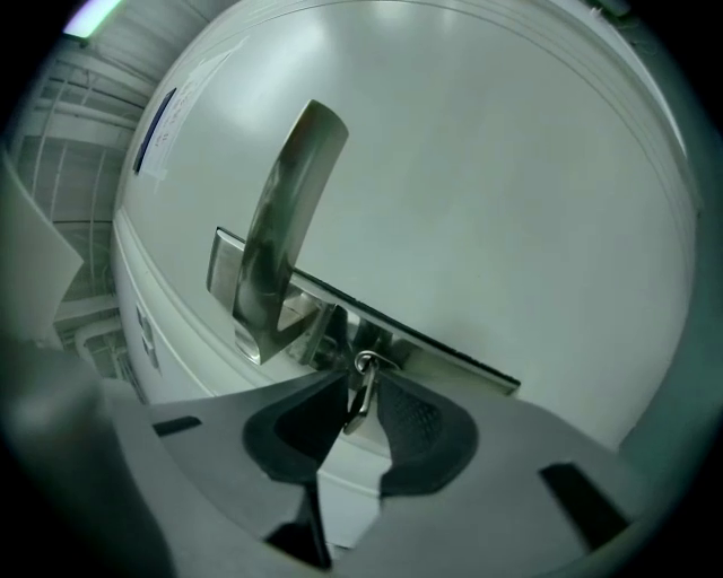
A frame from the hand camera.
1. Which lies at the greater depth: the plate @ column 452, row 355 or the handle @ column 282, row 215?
the plate
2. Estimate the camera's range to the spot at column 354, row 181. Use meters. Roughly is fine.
roughly 0.11m
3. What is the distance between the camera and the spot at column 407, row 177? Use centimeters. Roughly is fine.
roughly 10cm
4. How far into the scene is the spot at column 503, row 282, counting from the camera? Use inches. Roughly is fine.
roughly 4in
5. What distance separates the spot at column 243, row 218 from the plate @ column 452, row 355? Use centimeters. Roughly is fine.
roughly 21cm
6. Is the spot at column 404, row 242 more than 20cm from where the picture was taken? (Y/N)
N
